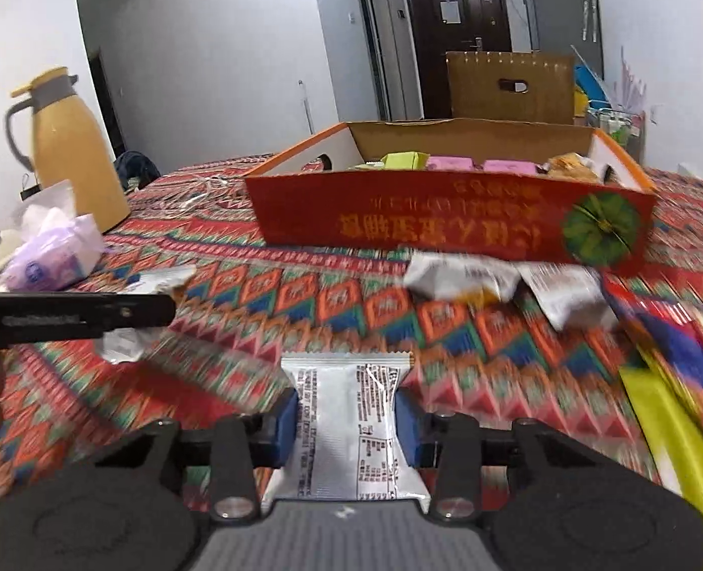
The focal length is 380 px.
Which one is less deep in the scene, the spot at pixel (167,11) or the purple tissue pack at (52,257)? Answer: the purple tissue pack at (52,257)
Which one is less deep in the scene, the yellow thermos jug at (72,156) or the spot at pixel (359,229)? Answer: the spot at pixel (359,229)
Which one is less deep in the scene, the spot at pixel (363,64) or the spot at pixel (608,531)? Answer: the spot at pixel (608,531)
